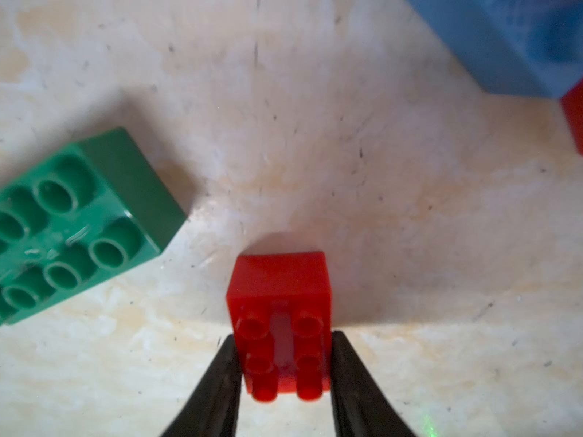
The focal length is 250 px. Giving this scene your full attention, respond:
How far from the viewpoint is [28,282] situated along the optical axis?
0.064 m

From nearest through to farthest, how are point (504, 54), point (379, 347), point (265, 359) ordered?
point (504, 54)
point (265, 359)
point (379, 347)

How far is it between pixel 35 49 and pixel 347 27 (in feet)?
0.264

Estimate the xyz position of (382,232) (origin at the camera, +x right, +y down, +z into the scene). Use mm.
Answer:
(32, 4, 88)

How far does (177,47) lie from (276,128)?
0.104ft

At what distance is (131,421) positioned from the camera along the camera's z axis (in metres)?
0.138

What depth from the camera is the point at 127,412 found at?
134 millimetres

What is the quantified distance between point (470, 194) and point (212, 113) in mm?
85

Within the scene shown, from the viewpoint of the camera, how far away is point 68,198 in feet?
0.186

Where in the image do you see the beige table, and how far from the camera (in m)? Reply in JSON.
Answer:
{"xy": [347, 169], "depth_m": 0.078}

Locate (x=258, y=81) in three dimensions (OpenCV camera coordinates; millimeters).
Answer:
(-9, -35, 66)

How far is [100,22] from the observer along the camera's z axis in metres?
0.059

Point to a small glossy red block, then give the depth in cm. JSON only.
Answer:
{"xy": [281, 298], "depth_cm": 7.3}

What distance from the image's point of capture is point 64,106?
6.6cm

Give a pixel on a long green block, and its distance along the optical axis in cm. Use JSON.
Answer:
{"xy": [55, 230], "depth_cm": 6.1}

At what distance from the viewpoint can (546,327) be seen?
0.112 m

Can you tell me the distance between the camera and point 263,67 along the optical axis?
6.4cm

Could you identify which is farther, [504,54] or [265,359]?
[265,359]

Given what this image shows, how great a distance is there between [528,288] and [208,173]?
12.9 centimetres

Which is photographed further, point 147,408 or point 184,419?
point 147,408
